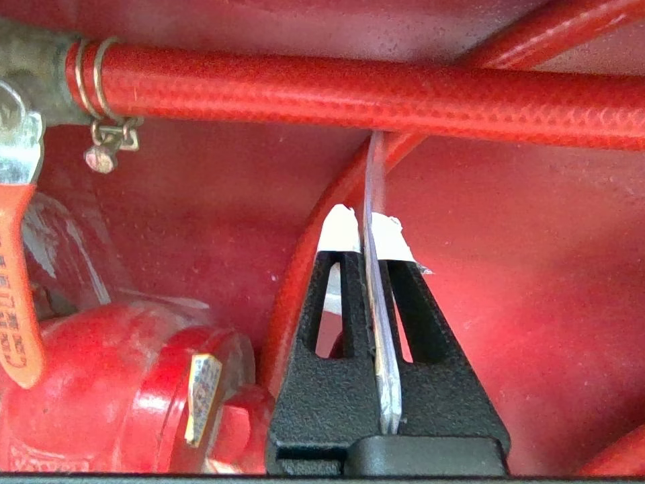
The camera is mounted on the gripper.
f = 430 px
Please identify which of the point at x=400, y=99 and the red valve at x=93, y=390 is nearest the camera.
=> point at x=400, y=99
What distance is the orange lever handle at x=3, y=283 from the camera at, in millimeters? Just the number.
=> 135
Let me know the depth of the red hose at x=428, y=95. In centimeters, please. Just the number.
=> 13.2
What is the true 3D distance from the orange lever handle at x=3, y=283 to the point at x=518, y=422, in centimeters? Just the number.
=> 26.3
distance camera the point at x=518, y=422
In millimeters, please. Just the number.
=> 254
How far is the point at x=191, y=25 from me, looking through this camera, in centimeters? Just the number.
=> 19.9
